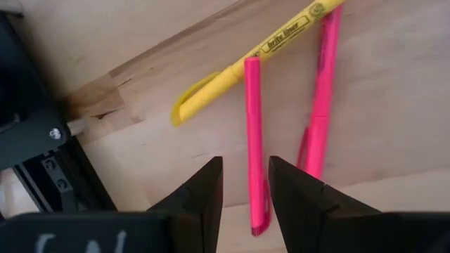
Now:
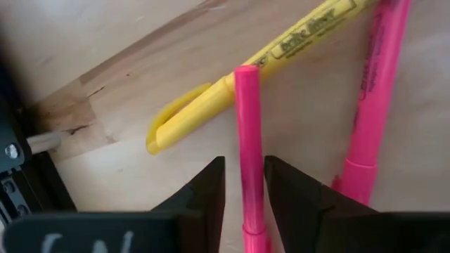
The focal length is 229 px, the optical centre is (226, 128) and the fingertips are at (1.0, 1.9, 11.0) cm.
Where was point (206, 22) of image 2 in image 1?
[212, 29]
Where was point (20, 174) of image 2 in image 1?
[57, 154]
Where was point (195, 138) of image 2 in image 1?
[208, 112]
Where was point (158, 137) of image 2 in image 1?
[181, 111]
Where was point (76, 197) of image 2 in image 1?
[102, 172]
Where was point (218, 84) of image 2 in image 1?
[226, 71]
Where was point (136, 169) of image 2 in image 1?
[158, 140]
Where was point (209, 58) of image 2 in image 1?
[216, 54]
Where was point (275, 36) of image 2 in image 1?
[263, 39]
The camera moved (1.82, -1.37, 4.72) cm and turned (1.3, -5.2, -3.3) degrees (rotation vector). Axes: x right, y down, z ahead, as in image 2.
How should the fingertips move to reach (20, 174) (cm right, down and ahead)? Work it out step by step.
In image 1: (57, 154)
Lens distortion: small
Without the rotation = (57, 154) rotated by (-1.3, 5.2, 3.3) degrees = (86, 149)
Parallax in x = 86 - 20 = 66 px
Pixels from centre = 86 - 226 = -140 px
Depth = (focal length * move right - pixels from centre * move ahead) / parallax = (229 * 1.82 - (-140) * 4.72) / 66 = (416.78 - (-660.8)) / 66 = 1077.58 / 66 = 16.3 cm
Right of the camera ~ -14.9 cm
Down from the camera ~ 3.3 cm
Offset = (right, down, depth) - fingertips = (-14.9, 3.3, 16.3) - (1.0, 1.9, 11.0) = (-15.9, 1.4, 5.3) cm
Would closing now pinch that exact spot? no
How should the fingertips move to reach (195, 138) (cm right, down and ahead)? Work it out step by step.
In image 1: (208, 112)
Lens distortion: small
Without the rotation = (208, 112) rotated by (-1.3, 5.2, 3.3) degrees = (230, 117)
Parallax in x = 230 - 195 = 35 px
Pixels from centre = 230 - 226 = 4 px
Depth = (focal length * move right - pixels from centre * move ahead) / parallax = (229 * 1.82 - 4 * 4.72) / 35 = (416.78 - 18.88) / 35 = 397.9 / 35 = 11.4 cm
Right of the camera = (x - centre x) * depth / focal length = (195 - 226) * 11.4 / 229 = -1.5 cm
Down from the camera = (y - centre y) * depth / focal length = (138 - 128) * 11.4 / 229 = 0.5 cm
Offset = (right, down, depth) - fingertips = (-1.5, 0.5, 11.4) - (1.0, 1.9, 11.0) = (-2.5, -1.4, 0.4) cm
Would closing now pinch that exact spot? maybe
